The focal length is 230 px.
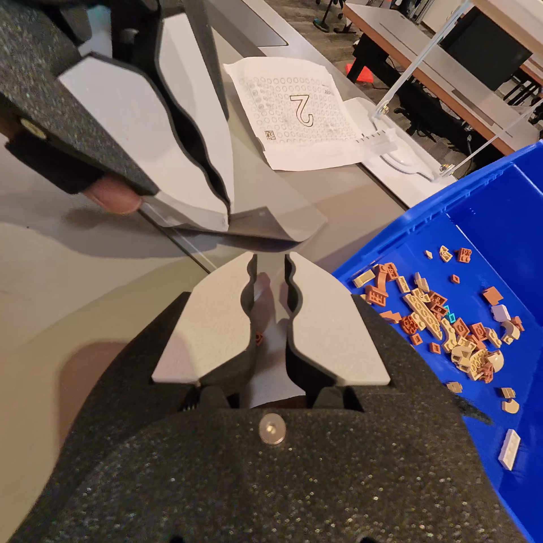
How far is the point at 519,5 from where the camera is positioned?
0.734 ft

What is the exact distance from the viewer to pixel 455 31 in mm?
1968

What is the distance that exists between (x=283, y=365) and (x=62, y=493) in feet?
0.404

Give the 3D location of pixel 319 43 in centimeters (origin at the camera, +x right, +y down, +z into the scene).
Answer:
(58.4, -276.2, 275.9)

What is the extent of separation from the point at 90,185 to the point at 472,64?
2.679m

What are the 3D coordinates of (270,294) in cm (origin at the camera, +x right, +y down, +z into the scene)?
(-0.1, 1.8, 17.4)

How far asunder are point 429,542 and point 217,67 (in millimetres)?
166

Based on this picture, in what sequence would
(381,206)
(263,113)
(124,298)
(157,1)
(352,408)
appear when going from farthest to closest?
(381,206), (263,113), (124,298), (157,1), (352,408)

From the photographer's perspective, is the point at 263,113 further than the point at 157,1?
Yes

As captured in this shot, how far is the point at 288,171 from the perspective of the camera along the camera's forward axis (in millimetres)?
243

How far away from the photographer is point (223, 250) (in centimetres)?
17.3

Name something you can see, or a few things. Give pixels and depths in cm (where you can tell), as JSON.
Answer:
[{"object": "blue bin", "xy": [485, 220], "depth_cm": 28.0}, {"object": "page", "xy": [279, 223]}]

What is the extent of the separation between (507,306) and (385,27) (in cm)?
166.9

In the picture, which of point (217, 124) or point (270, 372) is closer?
point (217, 124)

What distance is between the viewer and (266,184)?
0.717 feet

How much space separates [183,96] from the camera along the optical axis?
0.097m

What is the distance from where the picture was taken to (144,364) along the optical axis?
0.218 ft

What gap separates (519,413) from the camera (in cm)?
20.4
